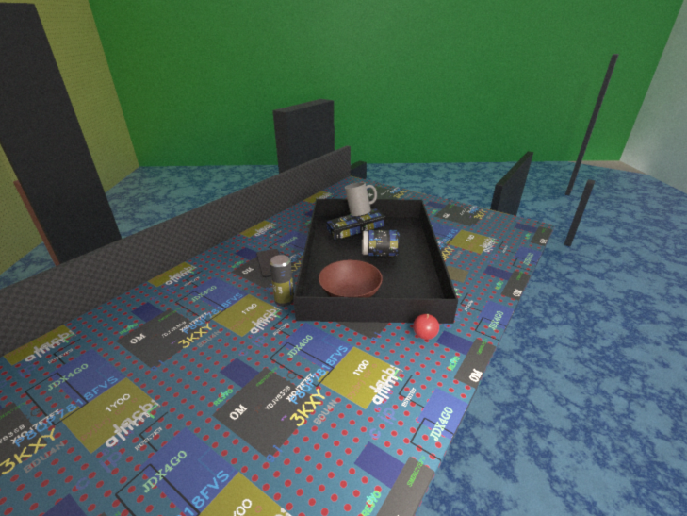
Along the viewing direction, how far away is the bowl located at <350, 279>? 108.4 cm
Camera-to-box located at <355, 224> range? 128.9 cm
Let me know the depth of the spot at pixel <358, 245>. 126.6 cm
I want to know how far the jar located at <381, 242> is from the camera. 115.9 cm
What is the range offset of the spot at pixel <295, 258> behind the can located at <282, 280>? 25.4 cm
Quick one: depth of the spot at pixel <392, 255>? 118.4 cm
